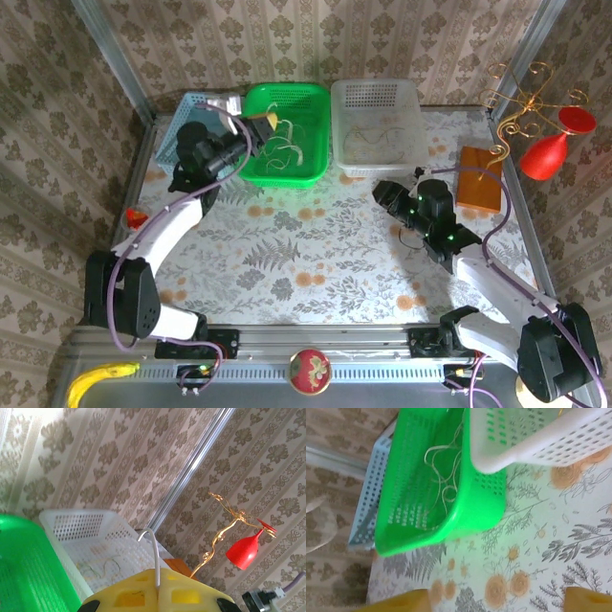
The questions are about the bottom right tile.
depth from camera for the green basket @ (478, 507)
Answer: 315 mm
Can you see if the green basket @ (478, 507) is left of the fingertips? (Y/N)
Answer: Y
